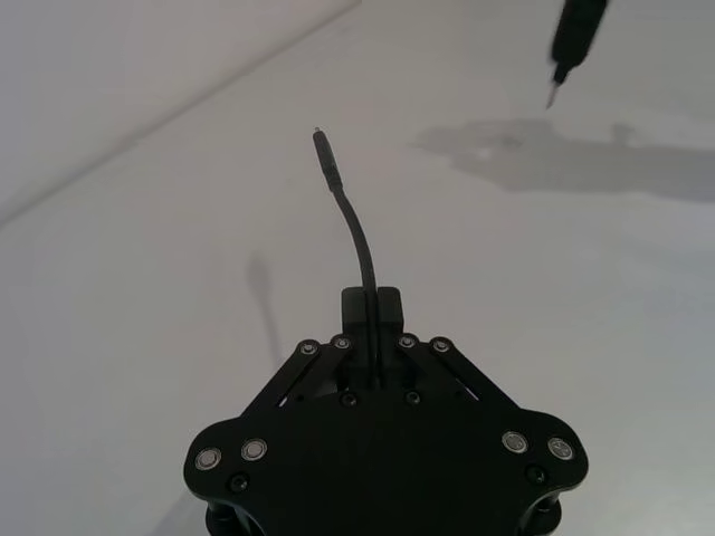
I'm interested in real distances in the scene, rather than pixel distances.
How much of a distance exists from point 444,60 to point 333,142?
0.143 m

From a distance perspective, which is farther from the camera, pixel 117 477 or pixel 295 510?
pixel 117 477

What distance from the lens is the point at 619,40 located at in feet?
1.247

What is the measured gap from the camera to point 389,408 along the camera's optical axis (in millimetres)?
109

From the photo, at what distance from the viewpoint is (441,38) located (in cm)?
42.8

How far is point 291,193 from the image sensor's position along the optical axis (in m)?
0.314

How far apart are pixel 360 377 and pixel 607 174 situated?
0.233 m

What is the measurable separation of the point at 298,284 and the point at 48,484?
0.155 meters

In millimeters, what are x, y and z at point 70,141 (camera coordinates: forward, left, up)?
(344, 228, 95)

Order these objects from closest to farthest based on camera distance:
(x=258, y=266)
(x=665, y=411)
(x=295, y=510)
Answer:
1. (x=295, y=510)
2. (x=665, y=411)
3. (x=258, y=266)

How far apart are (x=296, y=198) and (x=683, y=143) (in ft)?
0.864

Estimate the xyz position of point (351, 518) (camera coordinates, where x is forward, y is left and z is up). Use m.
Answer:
(0.084, 0.002, -0.049)

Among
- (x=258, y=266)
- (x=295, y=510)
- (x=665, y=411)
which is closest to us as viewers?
(x=295, y=510)

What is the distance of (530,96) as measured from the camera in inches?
13.67

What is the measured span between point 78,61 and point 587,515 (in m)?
0.429

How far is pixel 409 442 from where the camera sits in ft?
0.326

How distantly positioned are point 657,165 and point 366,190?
0.621 ft

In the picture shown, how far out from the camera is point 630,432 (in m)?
0.196

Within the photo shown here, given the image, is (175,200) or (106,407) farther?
(175,200)

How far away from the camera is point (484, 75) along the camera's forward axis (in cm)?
37.5

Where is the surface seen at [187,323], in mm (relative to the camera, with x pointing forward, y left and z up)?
(256, 100, -36)

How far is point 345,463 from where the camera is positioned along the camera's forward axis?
0.095 meters

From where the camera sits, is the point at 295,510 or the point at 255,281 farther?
the point at 255,281
